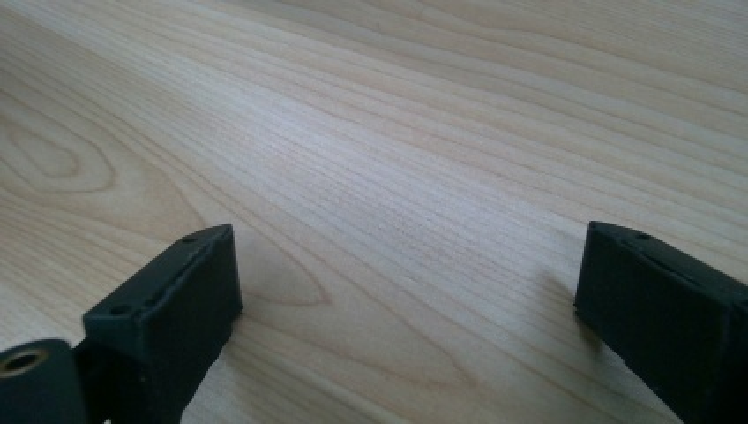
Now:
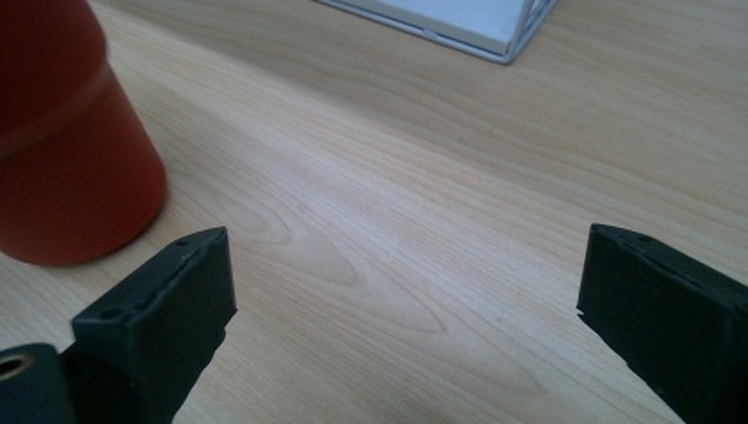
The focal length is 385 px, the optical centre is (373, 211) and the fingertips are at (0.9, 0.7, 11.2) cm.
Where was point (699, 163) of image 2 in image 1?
[712, 35]
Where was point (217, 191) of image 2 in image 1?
[15, 123]
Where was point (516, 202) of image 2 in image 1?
[448, 106]
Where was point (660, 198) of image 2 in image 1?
[656, 87]
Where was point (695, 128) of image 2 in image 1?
out of view
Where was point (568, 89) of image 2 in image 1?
out of view
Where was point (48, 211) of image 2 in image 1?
out of view
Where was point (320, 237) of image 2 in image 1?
[157, 177]
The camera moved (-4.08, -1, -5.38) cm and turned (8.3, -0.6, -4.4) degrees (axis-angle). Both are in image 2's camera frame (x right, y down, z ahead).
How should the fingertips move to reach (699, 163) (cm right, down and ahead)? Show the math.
Same point in image 1: (712, 35)
Lens distortion: small
With the camera's turn undone = (712, 35) rotated by (-8.3, 0.6, 4.4) degrees = (712, 122)
Shift in y = 122 - 163 = -41 px
Pixels from centre = 122 - 211 = -89 px
Depth = (focal length × move down - pixels from centre × move ahead) / shift = (385 × (-1) - (-89) × (-5.38)) / (-41) = (-385 - 478.82) / (-41) = -863.82 / (-41) = 21.1 cm
Right of the camera ≈ 18.1 cm
Down from the camera ≈ -2.7 cm
Offset = (right, down, depth) - fingertips = (18.1, -2.7, 21.1) - (0.9, 0.7, 11.2) = (17.2, -3.4, 9.9) cm
If I closed now, would that point be between the fingertips? no
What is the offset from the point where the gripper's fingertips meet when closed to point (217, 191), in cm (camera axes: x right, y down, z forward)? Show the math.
Same point in image 1: (15, 123)
Lens distortion: small
With the camera's turn undone = (15, 123) rotated by (-8.3, 0.6, 4.4) degrees = (37, 155)
Shift in x = 37 - 217 = -180 px
Pixels from centre = 37 - 373 = -336 px
Depth = (focal length × move right - pixels from centre × move ahead) / shift = (385 × (-4.08) - (-336) × (-5.38)) / (-180) = (-1570.8 - 1807.68) / (-180) = -3378.48 / (-180) = 18.8 cm
Right of the camera = (x - centre x) × depth / focal length = (217 - 373) × 18.8 / 385 = -7.6 cm
Down from the camera = (y - centre y) × depth / focal length = (191 - 211) × 18.8 / 385 = -1.0 cm
Offset = (right, down, depth) - fingertips = (-7.6, -1.0, 18.8) - (0.9, 0.7, 11.2) = (-8.5, -1.7, 7.6) cm
If I closed now, would that point be between the fingertips? no
